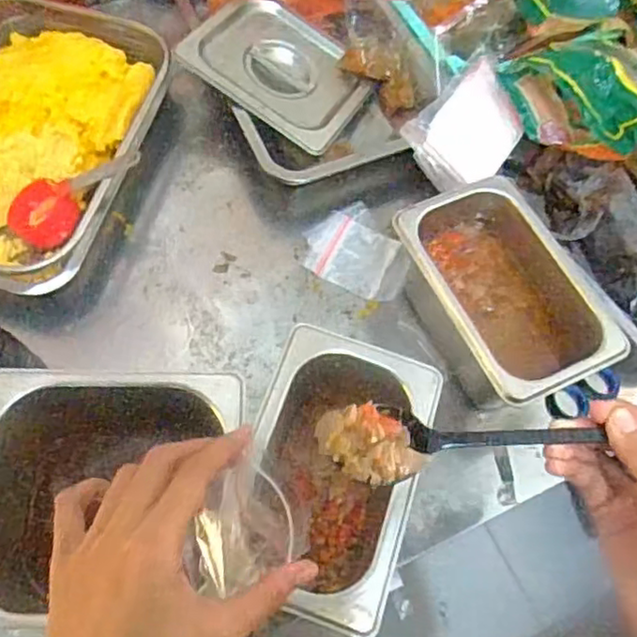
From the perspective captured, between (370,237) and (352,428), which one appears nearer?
(352,428)

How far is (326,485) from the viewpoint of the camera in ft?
1.599

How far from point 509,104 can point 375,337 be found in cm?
25.7

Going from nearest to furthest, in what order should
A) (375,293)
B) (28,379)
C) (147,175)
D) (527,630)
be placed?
(28,379), (375,293), (147,175), (527,630)

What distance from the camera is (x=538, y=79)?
2.003 feet

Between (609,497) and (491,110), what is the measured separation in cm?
38.6

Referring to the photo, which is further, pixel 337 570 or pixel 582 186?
pixel 582 186

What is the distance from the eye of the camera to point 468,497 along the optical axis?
543 millimetres

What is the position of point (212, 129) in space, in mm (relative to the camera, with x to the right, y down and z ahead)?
(-112, -199, 674)

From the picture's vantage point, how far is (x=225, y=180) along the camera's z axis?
2.076 feet

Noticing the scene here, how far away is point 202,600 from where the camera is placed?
287 mm

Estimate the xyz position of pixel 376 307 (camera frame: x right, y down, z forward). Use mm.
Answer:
(51, -10, 576)

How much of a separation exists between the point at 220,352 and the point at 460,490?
0.753ft

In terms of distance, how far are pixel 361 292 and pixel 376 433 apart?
27.4 centimetres

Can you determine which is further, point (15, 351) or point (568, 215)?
point (568, 215)

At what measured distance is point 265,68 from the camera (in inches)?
25.30

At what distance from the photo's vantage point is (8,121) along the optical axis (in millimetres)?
564

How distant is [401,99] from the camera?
2.158 feet

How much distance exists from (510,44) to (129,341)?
1.600 ft

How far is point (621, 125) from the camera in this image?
22.38 inches

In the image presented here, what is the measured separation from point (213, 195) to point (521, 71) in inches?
12.36

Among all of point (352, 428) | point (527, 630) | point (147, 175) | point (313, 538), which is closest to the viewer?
point (352, 428)

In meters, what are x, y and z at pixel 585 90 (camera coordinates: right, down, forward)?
(0.234, -0.200, 0.571)
